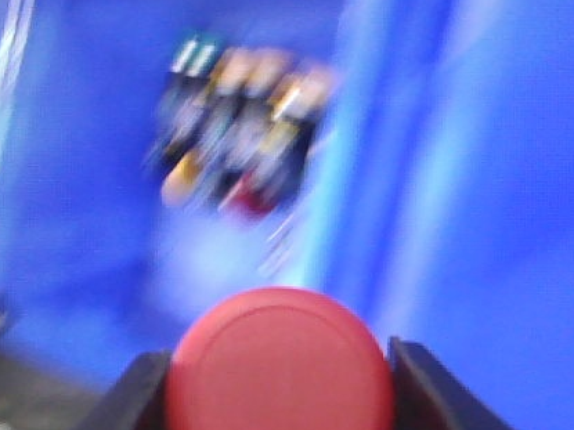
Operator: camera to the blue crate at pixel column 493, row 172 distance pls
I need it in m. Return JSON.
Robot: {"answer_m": 0.198}
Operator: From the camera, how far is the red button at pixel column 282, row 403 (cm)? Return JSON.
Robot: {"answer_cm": 9.8}
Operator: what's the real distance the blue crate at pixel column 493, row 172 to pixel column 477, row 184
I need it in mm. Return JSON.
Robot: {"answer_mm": 8}
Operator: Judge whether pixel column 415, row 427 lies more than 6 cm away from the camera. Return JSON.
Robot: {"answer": true}
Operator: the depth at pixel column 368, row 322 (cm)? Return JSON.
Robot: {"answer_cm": 20.1}
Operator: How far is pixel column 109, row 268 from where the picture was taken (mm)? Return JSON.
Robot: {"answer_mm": 605}
